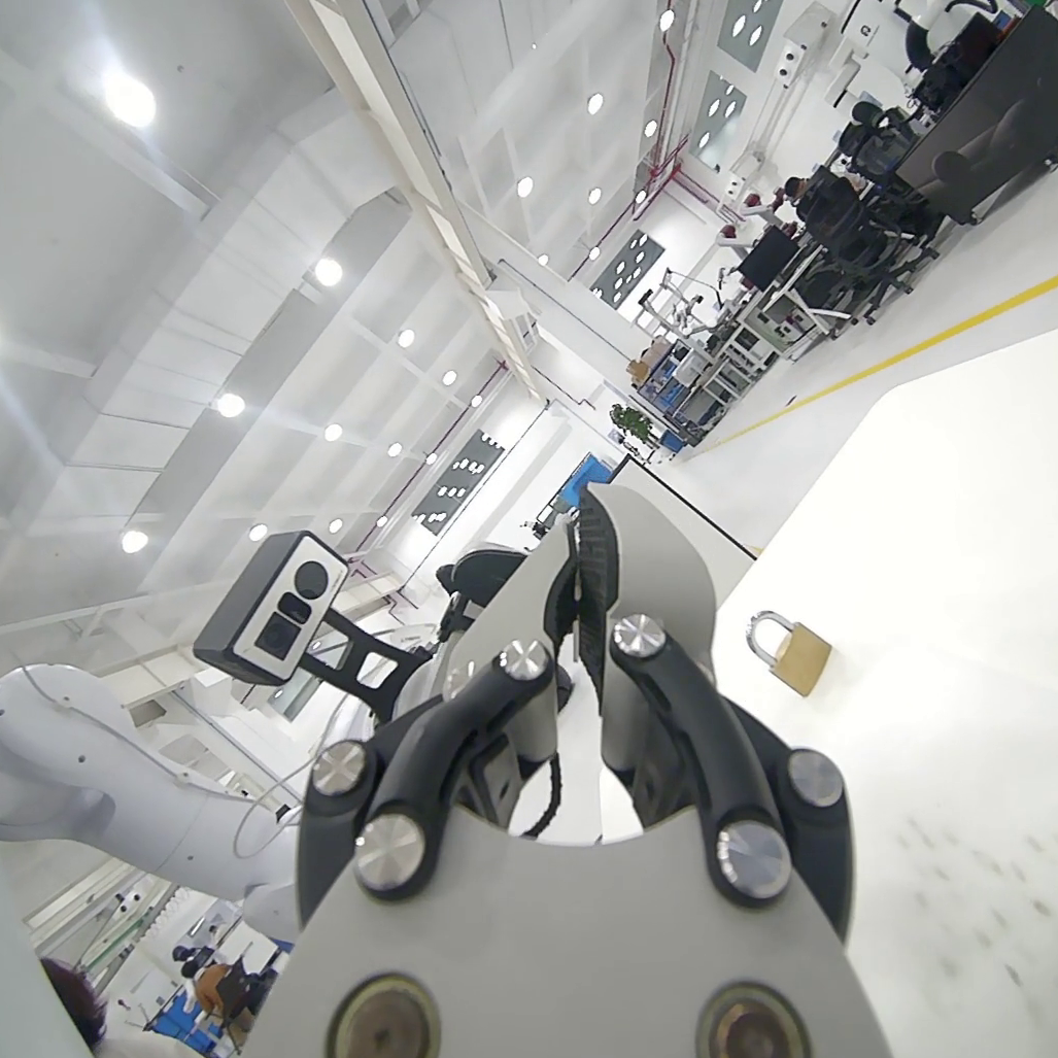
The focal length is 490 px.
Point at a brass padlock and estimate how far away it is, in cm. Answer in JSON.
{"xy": [801, 658], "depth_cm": 36.1}
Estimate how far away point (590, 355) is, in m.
5.747
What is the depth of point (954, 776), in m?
0.214
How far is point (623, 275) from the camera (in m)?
6.788
